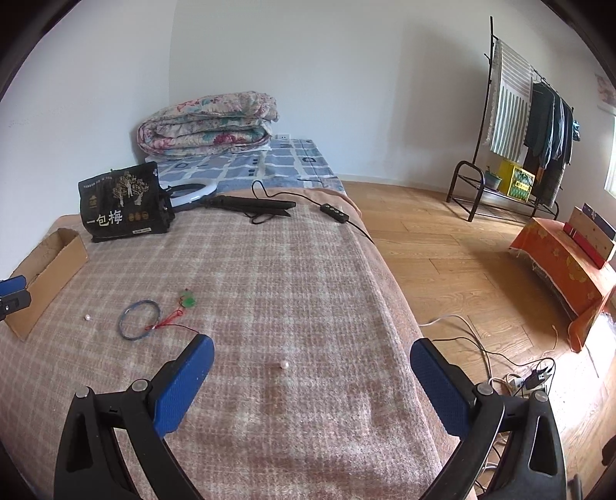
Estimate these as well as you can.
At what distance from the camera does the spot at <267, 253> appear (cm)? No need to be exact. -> 38 centimeters
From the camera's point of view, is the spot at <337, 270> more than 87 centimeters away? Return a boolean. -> false
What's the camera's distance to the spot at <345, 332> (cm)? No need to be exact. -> 27 centimeters
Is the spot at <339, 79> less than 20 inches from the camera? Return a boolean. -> false
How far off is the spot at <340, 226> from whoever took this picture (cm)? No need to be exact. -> 47 centimeters
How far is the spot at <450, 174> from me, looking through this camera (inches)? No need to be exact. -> 66 inches
